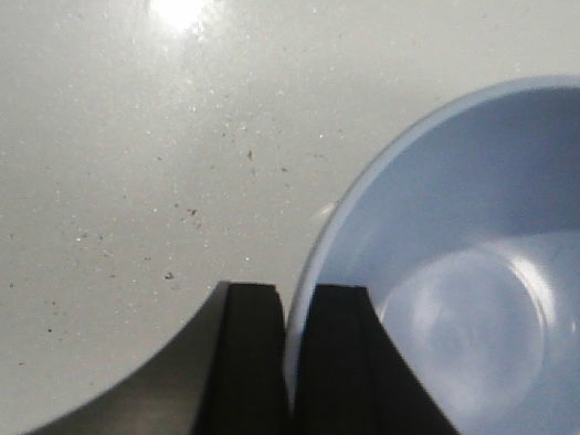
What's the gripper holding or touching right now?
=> The rim of a bowl
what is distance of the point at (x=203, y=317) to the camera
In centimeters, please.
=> 10.0 cm
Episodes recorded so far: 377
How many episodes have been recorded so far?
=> 377 episodes have been recorded so far.
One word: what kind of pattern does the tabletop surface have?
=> Speckled
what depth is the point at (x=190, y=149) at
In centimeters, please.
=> 19.2 cm
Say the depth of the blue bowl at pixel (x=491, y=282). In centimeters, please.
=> 17.2 cm
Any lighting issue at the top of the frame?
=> Bright glare on the surface
